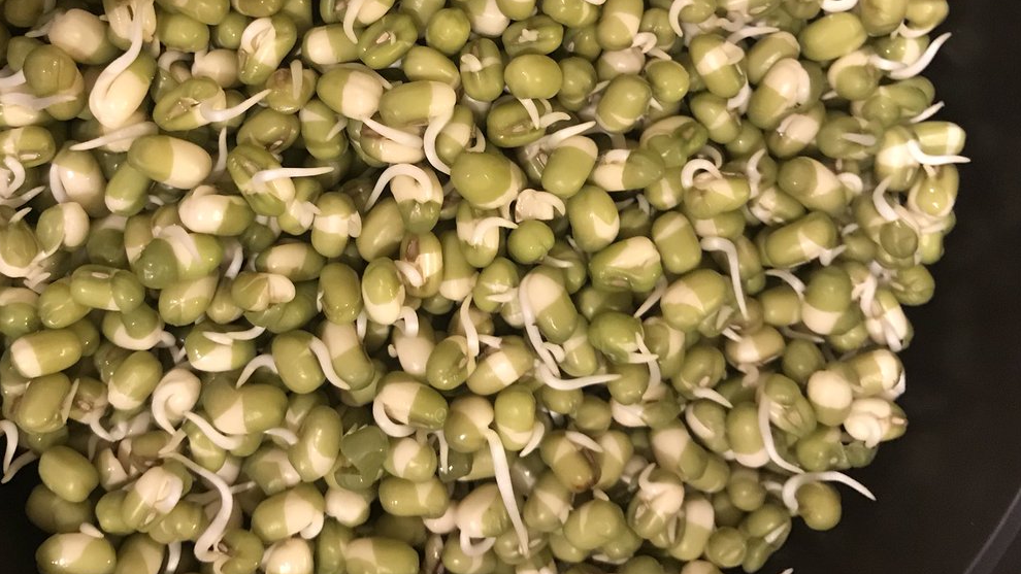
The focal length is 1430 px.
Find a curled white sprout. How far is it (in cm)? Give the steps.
Pixel: (507, 487)
Endpoints: (490, 430), (526, 550)
Size in the image = √((526 - 490)² + (550 - 430)²) = 125 px
True size ≈ 1.2 cm
Depth = focal length × true size / size in the image = 1430 × 1.2 / 125 = 13.7 cm
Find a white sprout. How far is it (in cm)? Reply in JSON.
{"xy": [122, 59], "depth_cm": 13.1}
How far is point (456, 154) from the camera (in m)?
0.137
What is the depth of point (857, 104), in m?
0.149
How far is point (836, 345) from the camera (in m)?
0.148
